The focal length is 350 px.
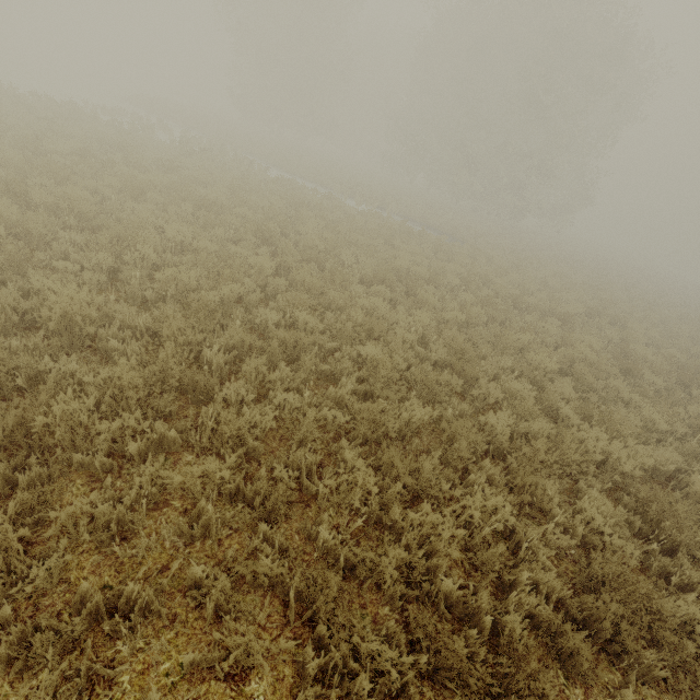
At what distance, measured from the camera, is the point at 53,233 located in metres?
6.83

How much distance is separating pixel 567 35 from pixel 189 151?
89.0ft

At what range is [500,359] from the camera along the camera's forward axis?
25.3 ft

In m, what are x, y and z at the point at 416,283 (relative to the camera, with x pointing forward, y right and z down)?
(10.28, 1.94, -1.94)

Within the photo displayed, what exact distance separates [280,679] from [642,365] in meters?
11.7

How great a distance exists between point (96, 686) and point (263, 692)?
42.8 inches

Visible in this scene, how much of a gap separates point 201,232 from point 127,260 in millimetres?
2183

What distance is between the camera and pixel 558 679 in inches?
122

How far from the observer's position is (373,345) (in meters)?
6.53

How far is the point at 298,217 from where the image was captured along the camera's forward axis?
13.1 metres

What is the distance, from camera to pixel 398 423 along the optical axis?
493 cm

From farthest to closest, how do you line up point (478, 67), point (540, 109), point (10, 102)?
point (478, 67), point (540, 109), point (10, 102)

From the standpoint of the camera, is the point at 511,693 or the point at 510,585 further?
the point at 510,585

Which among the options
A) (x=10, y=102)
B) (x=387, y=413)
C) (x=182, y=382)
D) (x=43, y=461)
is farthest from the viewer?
(x=10, y=102)

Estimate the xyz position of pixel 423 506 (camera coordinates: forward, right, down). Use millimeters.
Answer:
(3746, 790, 1680)

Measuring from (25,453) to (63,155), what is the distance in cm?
1199

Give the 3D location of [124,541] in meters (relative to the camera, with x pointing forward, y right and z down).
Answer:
(3.02, -1.95, 1.66)

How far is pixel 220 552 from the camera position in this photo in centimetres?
317

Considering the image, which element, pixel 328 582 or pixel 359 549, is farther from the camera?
pixel 359 549

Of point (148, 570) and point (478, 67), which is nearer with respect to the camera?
point (148, 570)

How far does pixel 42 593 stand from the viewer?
8.51 ft

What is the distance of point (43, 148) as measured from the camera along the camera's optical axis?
1047 centimetres
